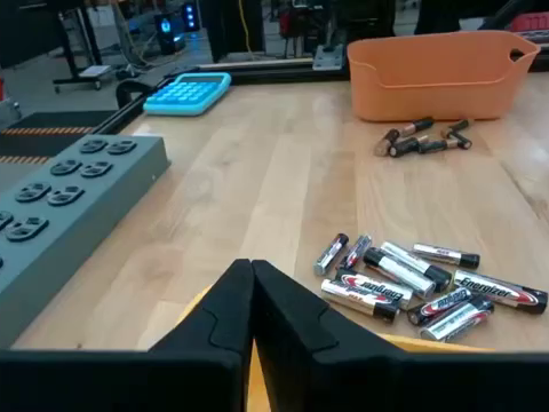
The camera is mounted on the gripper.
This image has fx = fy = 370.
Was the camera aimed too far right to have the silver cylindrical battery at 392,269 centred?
No.
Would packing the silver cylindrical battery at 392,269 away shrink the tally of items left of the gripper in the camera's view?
No.
